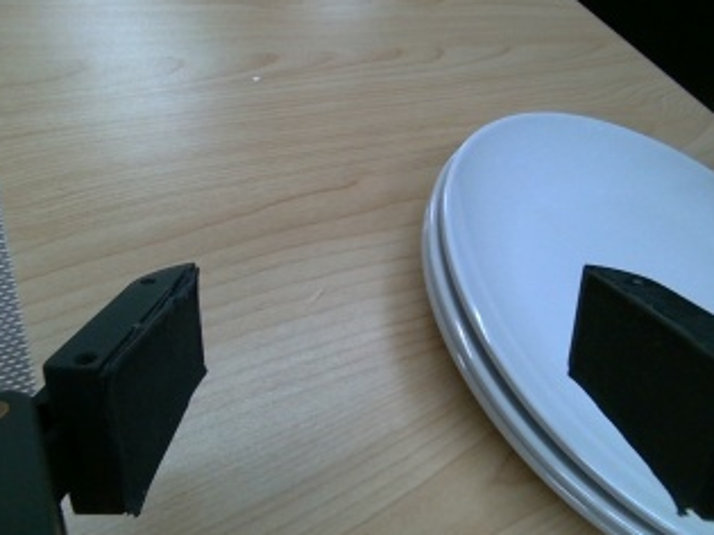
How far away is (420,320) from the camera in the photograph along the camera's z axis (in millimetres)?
187

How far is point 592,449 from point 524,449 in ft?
0.059

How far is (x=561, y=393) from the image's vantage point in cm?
17.4

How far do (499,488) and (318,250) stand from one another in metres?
0.104

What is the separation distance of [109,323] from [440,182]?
0.149 meters

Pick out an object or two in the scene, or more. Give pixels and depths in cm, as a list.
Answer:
- top plate [599,207]: 24.8 cm

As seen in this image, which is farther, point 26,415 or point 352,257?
point 352,257

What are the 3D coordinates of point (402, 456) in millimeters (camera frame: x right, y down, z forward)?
(14, 59, 154)

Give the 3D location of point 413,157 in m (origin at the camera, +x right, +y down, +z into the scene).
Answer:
(0.028, -0.054, 0.243)

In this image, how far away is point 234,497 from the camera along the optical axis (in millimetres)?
133

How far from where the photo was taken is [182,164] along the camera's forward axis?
196 mm

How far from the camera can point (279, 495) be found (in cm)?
13.7

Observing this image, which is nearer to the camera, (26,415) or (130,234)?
(26,415)

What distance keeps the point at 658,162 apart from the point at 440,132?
4.45 inches

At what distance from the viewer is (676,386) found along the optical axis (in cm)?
7.4

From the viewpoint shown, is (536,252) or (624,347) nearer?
(624,347)

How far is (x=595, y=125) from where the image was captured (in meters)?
0.253

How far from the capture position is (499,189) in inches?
8.63
